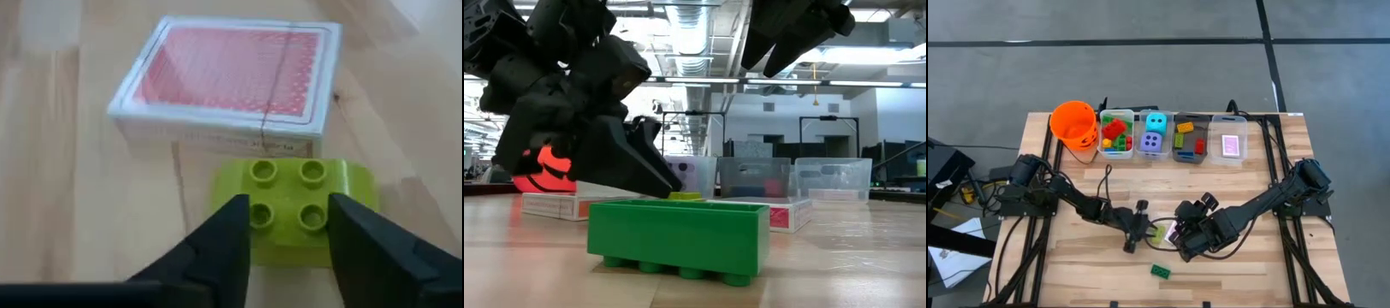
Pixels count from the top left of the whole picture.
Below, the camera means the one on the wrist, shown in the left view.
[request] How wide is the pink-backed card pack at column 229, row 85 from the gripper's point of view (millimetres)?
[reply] It measures about 92 mm.
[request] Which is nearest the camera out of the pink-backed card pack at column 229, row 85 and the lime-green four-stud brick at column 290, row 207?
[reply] It looks like the lime-green four-stud brick is nearer.
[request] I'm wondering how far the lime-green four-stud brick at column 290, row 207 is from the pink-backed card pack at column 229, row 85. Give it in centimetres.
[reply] 6.5 cm
